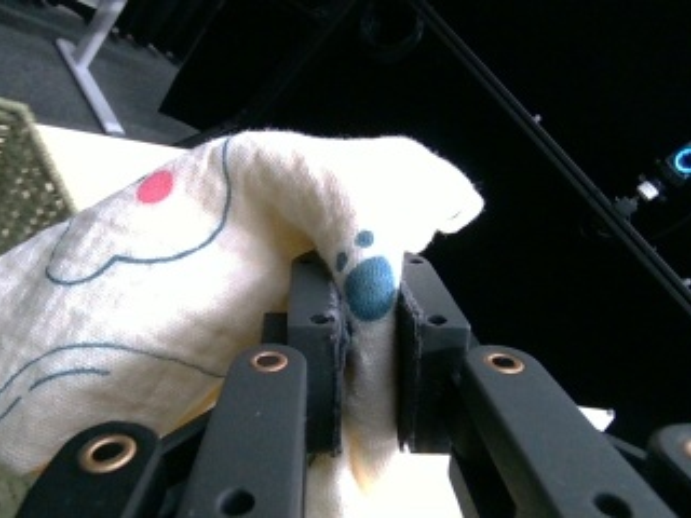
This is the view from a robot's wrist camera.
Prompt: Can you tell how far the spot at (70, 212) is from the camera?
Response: About 255 mm

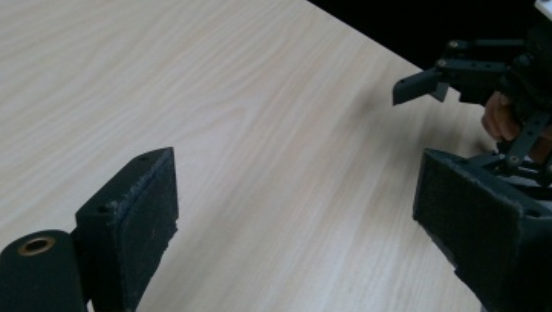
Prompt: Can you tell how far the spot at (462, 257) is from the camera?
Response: About 81 mm

